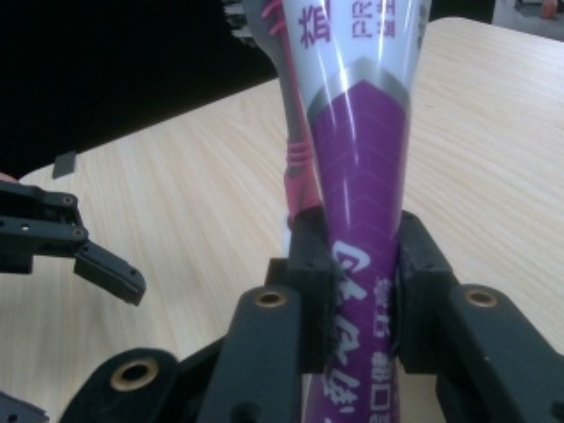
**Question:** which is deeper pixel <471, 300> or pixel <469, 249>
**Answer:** pixel <469, 249>

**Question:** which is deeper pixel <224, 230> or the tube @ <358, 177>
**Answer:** pixel <224, 230>

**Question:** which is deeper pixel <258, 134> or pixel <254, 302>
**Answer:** pixel <258, 134>

